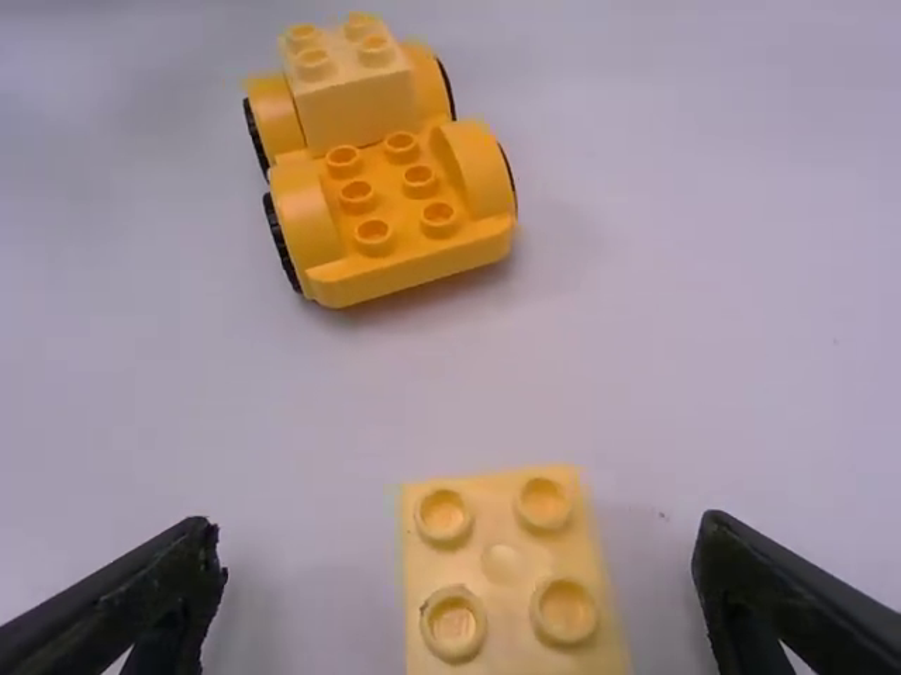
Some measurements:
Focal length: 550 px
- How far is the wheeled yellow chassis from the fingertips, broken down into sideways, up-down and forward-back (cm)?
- 1.6 centimeters to the left; 4.5 centimeters up; 7.5 centimeters forward.
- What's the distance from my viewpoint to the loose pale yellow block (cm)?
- ~8.9 centimeters.
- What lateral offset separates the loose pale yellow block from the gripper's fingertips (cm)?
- 0.8 centimeters to the right.
